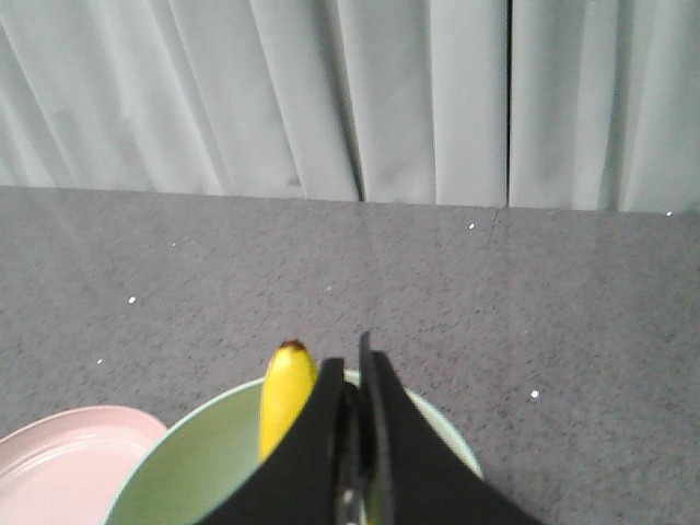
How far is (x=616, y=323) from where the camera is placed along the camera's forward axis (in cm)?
48.6

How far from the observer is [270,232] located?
0.715 metres

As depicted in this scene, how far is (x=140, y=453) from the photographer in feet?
1.385

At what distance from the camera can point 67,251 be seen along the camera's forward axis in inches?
29.63

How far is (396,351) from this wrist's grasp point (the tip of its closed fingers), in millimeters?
385

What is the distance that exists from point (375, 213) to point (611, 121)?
0.963ft

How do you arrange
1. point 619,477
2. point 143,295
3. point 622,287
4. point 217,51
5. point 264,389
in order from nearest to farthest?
point 264,389 → point 619,477 → point 622,287 → point 143,295 → point 217,51

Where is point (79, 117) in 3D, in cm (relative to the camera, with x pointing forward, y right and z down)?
(83.5, -41.1, -20.4)

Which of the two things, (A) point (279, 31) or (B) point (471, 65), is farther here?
(A) point (279, 31)

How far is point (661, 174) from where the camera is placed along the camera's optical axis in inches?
23.47

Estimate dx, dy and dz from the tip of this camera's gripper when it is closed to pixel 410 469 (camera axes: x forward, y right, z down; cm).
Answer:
(-4.4, 0.6, -0.3)

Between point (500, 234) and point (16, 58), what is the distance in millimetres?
742

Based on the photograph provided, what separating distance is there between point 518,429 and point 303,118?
458 millimetres

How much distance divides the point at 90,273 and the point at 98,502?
14.17 inches

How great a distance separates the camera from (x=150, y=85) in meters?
0.760

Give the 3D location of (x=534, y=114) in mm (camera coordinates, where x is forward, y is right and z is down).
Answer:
(605, 209, -151)

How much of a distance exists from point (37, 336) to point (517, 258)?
531mm

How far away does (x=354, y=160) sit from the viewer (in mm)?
732

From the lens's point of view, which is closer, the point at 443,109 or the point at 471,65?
the point at 471,65

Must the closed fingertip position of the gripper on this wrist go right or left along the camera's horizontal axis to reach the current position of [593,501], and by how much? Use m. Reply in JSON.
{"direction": "right", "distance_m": 0.158}

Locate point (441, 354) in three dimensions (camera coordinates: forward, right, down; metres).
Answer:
(0.484, 0.085, 0.094)

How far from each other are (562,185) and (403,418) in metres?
0.623

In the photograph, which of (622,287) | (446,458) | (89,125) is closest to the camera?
(446,458)

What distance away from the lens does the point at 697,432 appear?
0.384 metres

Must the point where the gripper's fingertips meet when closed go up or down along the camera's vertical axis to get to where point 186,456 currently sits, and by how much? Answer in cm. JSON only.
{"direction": "down", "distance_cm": 9.4}

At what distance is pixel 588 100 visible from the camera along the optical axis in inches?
22.96

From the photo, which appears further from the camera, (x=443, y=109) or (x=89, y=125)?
(x=89, y=125)
